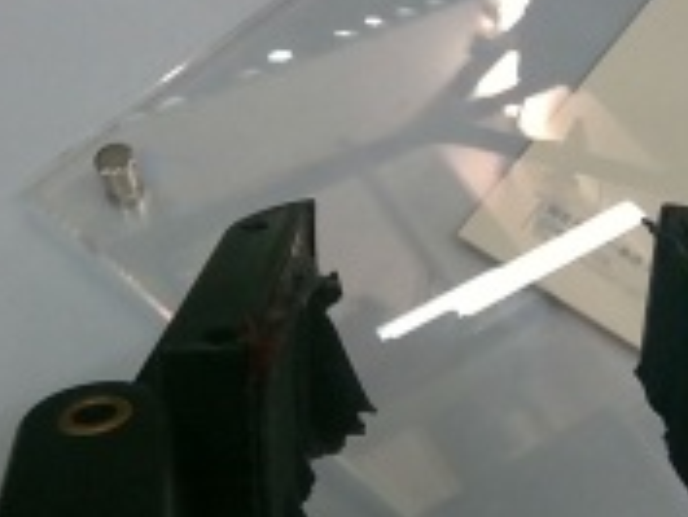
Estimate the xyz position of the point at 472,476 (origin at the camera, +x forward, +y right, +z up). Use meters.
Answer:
(0.154, 0.024, -0.040)

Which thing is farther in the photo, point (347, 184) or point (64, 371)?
point (347, 184)

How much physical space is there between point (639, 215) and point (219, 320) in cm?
13.1

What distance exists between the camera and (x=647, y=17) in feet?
0.707

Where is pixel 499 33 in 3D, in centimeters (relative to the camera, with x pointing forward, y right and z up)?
(21.2, 4.0, 5.8)

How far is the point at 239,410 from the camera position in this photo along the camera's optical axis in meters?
0.074

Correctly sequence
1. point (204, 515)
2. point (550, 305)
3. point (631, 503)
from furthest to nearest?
point (550, 305), point (631, 503), point (204, 515)

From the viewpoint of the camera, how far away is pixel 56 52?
21.0cm

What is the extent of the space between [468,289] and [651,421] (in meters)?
0.044

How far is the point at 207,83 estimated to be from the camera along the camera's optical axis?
0.204 metres

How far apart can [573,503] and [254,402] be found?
97 millimetres

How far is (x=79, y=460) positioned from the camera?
66 mm

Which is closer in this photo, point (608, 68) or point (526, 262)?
point (526, 262)

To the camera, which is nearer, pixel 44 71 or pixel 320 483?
pixel 320 483

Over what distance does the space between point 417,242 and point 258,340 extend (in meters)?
0.108

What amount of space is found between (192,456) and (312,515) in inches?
3.19

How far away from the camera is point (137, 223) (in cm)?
18.4

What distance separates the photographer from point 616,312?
171 millimetres

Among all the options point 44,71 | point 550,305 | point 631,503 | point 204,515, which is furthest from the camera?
point 44,71

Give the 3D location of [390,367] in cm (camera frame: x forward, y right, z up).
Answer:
(16.5, 0.9, -2.1)

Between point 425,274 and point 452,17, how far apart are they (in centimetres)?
7.7

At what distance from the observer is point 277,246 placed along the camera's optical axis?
9.3 centimetres

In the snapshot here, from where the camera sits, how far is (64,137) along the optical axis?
0.643ft
